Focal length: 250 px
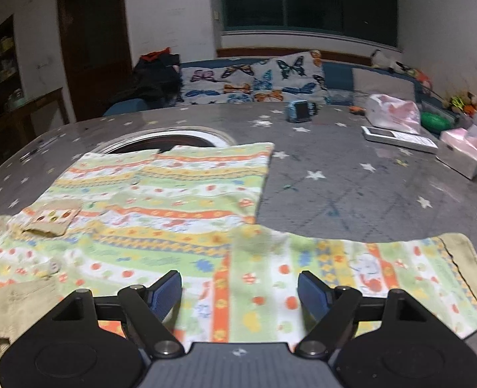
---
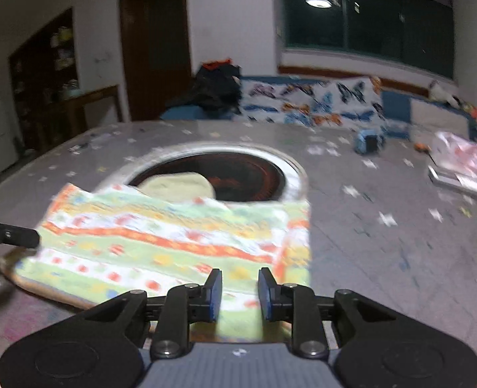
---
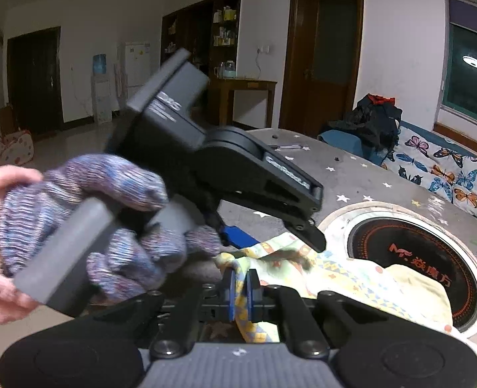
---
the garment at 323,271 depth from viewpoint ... 23.5 centimetres
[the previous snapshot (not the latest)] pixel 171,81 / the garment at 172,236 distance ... 250.8 centimetres
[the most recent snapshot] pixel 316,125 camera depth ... 250.2 centimetres
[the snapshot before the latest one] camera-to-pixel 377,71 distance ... 201.4 centimetres
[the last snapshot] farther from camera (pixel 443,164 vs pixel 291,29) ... Pixel 291,29
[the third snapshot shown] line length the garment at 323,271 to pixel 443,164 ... 181.4 centimetres
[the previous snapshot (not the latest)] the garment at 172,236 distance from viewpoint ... 20.9 centimetres
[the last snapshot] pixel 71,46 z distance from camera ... 302.7 centimetres
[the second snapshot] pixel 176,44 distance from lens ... 210.5 centimetres
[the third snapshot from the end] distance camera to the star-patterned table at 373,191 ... 26.3 centimetres
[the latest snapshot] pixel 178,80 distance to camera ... 15.2 centimetres
